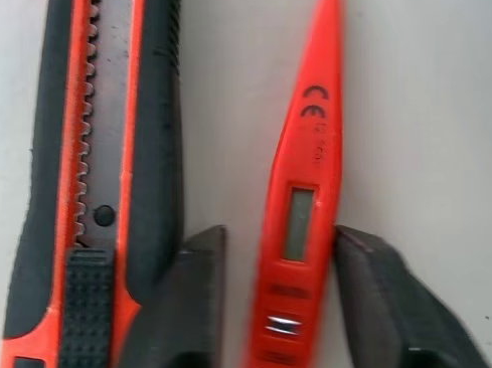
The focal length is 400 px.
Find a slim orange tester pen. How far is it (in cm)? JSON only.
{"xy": [293, 228], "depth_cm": 9.5}
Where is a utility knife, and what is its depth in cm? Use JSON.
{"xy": [92, 208], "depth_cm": 8.6}
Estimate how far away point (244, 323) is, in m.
0.099
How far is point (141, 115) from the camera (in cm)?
8.4
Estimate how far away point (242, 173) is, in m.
0.099
